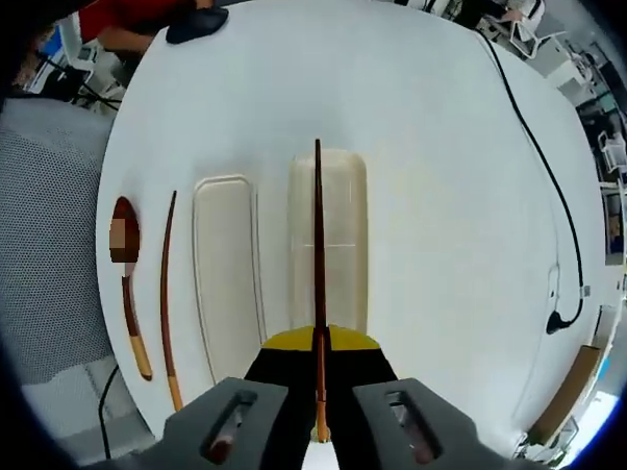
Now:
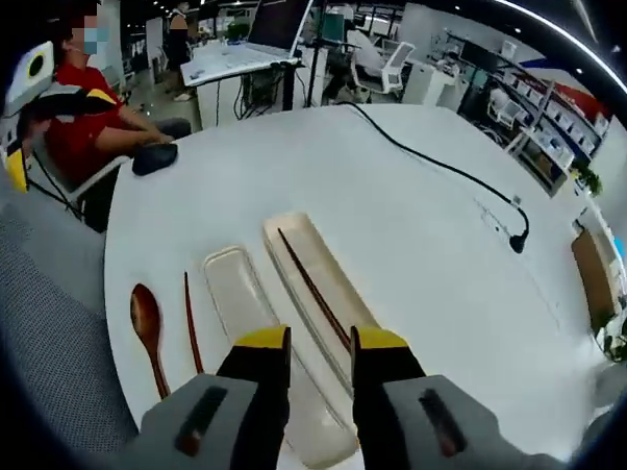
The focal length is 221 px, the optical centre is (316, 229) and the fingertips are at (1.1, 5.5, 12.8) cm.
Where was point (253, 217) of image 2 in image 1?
[291, 138]
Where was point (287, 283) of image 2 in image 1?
[291, 251]
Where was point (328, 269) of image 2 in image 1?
[354, 257]
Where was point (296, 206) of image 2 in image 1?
[352, 145]
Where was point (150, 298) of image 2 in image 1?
[132, 216]
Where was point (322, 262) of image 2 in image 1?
[353, 240]
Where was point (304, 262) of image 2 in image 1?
[329, 231]
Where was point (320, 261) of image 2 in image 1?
[351, 238]
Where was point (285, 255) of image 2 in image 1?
[308, 212]
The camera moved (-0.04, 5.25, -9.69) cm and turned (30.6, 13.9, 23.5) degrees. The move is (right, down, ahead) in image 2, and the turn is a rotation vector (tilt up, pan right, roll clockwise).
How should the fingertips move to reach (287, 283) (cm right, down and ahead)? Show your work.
Same point in image 1: (291, 251)
Lens distortion: small
Without the rotation = (291, 251) rotated by (-30.6, -13.9, -23.5) degrees = (265, 420)
Disparity in y = 420 - 283 = 137 px
Pixels from centre = 420 - 229 = 191 px
Depth = (focal length × move down - pixels from centre × move ahead) / disparity = (221 × 5.25 - 191 × (-9.69)) / 137 = (1160.25 - (-1850.79)) / 137 = 3011.04 / 137 = 22.0 cm
Right of the camera ≈ -2.9 cm
Down from the camera ≈ 5.6 cm
From the fingertips = (right, down, depth) - fingertips = (-2.9, 5.6, 22.0) - (1.1, 5.5, 12.8) = (-4.0, 0.1, 9.2) cm
Between the fingers? no
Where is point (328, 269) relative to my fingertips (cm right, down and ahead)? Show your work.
Same point in image 1: (354, 257)
Lens distortion: small
Without the rotation = (354, 257) rotated by (-30.6, -13.9, -23.5) degrees = (340, 383)
Disparity in y = 383 - 269 = 114 px
Pixels from centre = 383 - 229 = 154 px
Depth = (focal length × move down - pixels from centre × move ahead) / disparity = (221 × 5.25 - 154 × (-9.69)) / 114 = (1160.25 - (-1492.26)) / 114 = 2652.51 / 114 = 23.3 cm
Right of the camera = (x - centre x) × depth / focal length = (328 - 316) × 23.3 / 221 = 1.3 cm
Down from the camera = (y - centre y) × depth / focal length = (269 - 229) × 23.3 / 221 = 4.2 cm
From the fingertips = (right, down, depth) - fingertips = (1.3, 4.2, 23.3) - (1.1, 5.5, 12.8) = (0.2, -1.3, 10.5) cm
Between the fingers? no
